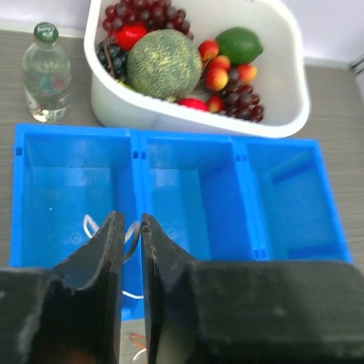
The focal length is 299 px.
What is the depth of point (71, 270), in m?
0.076
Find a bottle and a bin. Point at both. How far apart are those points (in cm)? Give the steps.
Bottle: at (45, 76), depth ≈ 38.0 cm
Bin: at (138, 136), depth ≈ 39.0 cm
Offset in the image plane ≈ 14.1 cm
Depth offset = 39.0 - 38.0 = 1.0 cm
Distance = sqrt(offset in the image plane^2 + depth offset^2) = sqrt(14.1^2 + 1.0^2) = 14.1 cm
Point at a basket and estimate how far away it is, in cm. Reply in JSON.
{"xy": [290, 114], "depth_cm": 45.8}
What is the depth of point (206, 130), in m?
0.412
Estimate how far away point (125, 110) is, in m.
0.406
